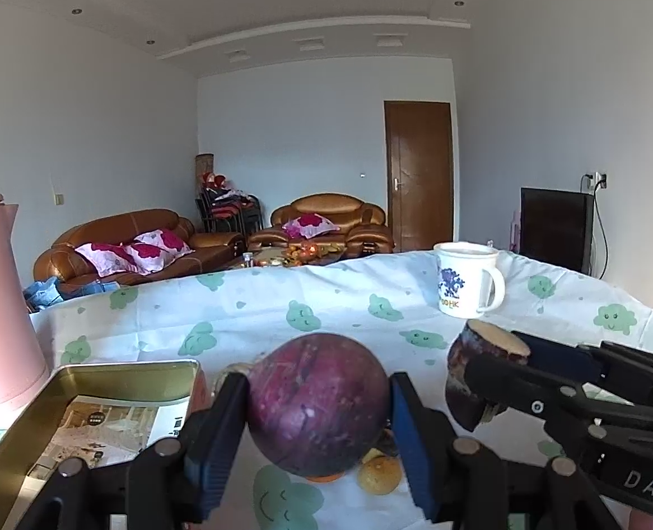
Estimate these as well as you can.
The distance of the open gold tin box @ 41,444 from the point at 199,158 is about 4871 mm.
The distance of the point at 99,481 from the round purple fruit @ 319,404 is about 65 mm.
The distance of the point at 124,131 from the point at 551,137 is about 3871 mm.
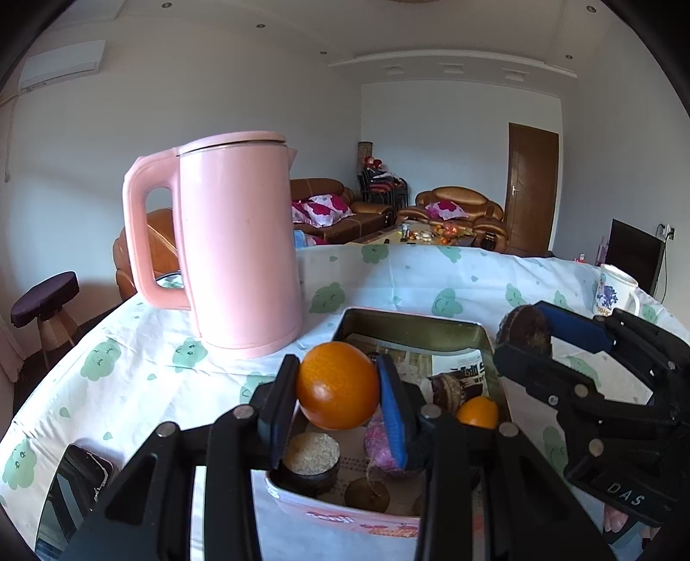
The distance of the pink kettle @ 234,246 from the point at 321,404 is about 181 mm.
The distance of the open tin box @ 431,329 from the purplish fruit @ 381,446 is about 154 mm.
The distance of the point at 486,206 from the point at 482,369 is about 3846 mm.
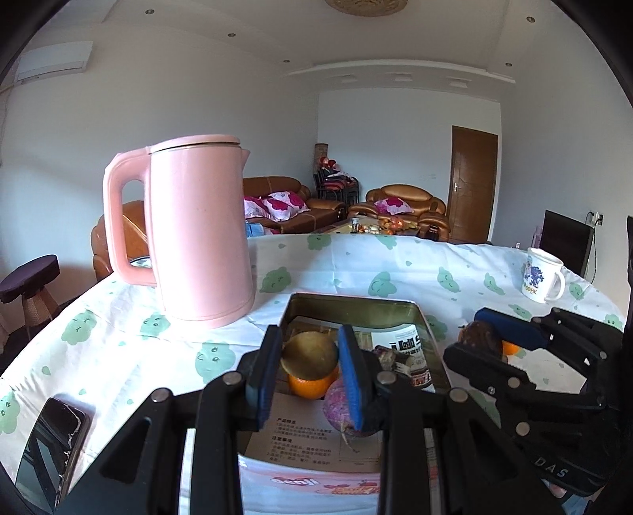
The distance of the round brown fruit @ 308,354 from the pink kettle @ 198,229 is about 197 mm.
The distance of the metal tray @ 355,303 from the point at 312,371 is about 180 mm.
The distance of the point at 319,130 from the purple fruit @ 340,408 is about 5049 mm.
